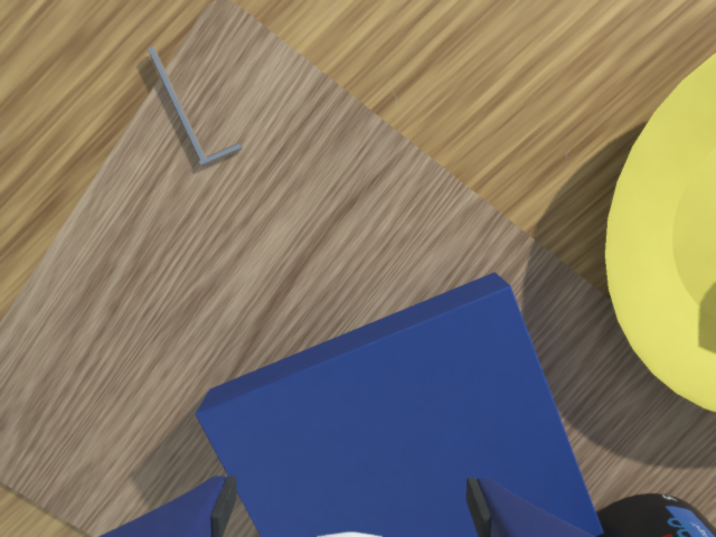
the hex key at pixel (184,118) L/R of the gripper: Left.
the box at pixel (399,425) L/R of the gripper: Right.
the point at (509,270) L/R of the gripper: Right.
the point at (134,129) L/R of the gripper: Left.
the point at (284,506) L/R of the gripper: Left.
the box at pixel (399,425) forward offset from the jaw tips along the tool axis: 10 cm.
